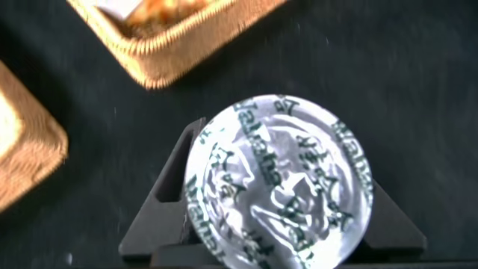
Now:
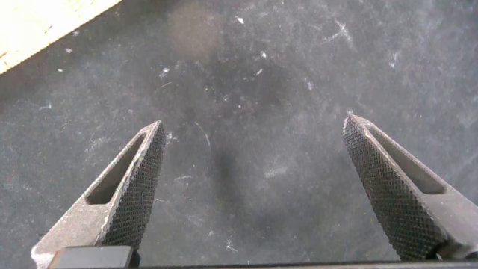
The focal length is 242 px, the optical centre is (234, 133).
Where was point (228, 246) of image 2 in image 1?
out of view
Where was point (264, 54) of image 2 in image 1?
out of view
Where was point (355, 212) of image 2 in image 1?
out of view
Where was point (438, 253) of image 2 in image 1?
on the gripper
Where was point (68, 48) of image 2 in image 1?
out of view
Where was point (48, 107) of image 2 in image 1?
out of view
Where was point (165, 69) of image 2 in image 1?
out of view
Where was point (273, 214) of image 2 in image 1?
out of view
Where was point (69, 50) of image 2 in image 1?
out of view
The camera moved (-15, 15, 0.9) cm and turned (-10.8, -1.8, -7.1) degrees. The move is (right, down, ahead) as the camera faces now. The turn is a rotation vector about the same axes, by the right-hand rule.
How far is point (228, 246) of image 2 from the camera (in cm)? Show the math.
Match in image 1: out of view, so can't triangulate
Depth ≈ 19.7 cm
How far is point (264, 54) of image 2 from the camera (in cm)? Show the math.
Match in image 1: out of view, so can't triangulate
Depth ≈ 21.2 cm
